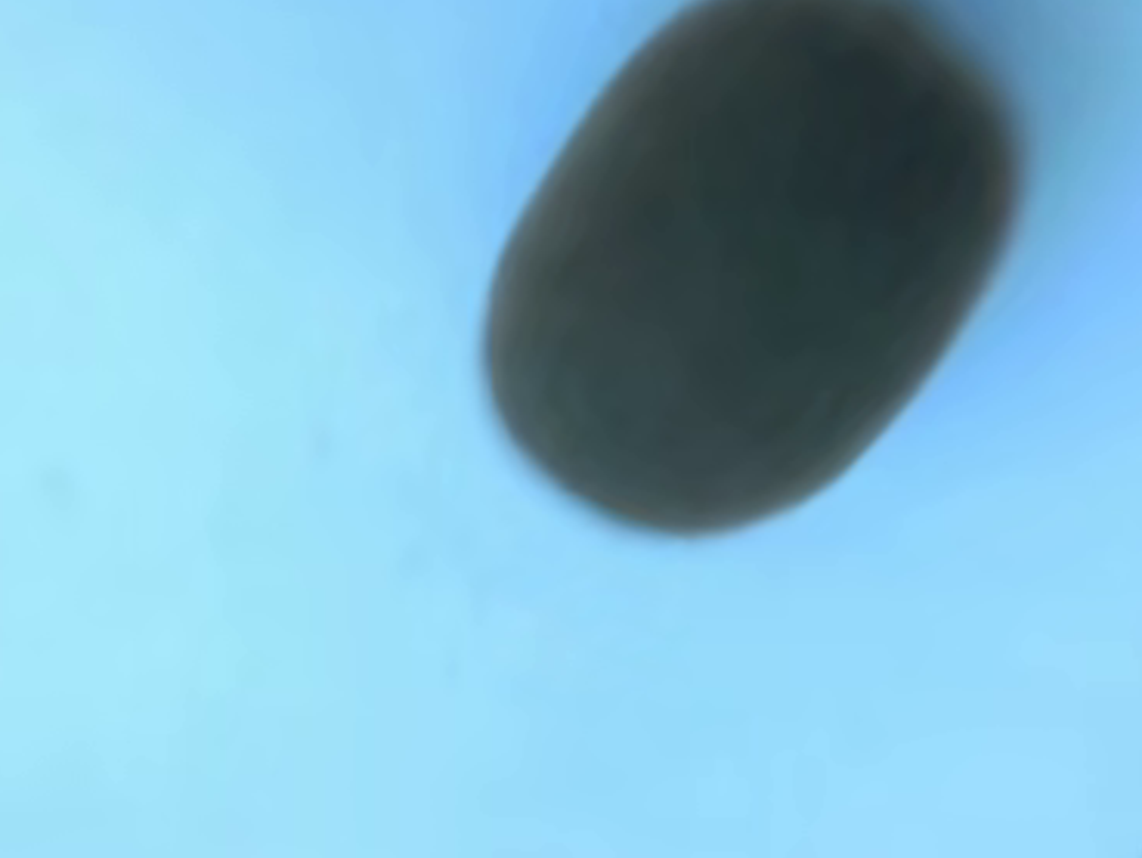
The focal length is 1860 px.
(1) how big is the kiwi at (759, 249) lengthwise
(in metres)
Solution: 0.079
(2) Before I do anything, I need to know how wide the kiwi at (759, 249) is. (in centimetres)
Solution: 5.4
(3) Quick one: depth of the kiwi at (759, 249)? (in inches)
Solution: 8.6
